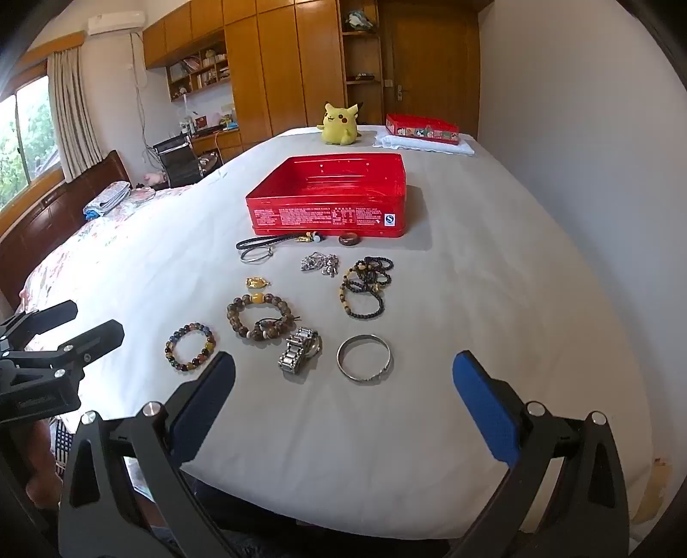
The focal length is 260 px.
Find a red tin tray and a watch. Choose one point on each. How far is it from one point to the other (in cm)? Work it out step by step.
Red tin tray: at (368, 183), depth: about 54.1 cm
Watch: at (306, 340), depth: about 23.9 cm
Gap in the image plane: about 28.1 cm
Depth gap = 54.1 - 23.9 = 30.2 cm
Distance = sqrt(gap in the image plane^2 + depth gap^2) = sqrt(28.1^2 + 30.2^2) = 41.3 cm
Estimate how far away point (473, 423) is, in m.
0.175
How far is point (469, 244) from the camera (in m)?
0.356
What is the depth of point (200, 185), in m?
0.681
